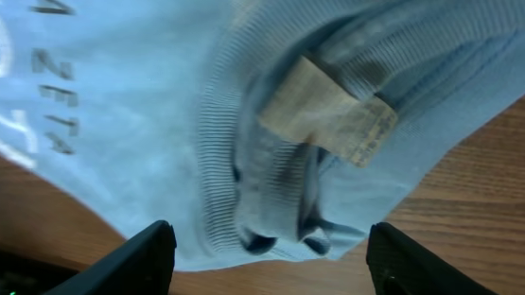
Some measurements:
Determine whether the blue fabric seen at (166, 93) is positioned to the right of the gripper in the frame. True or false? False
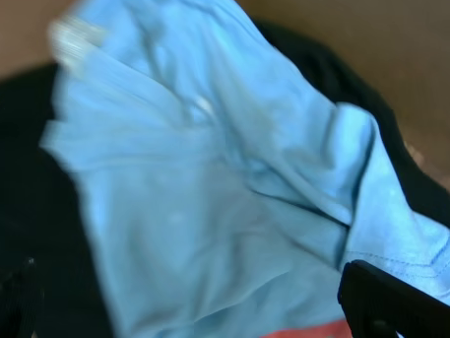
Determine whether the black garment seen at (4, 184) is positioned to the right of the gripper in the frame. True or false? False
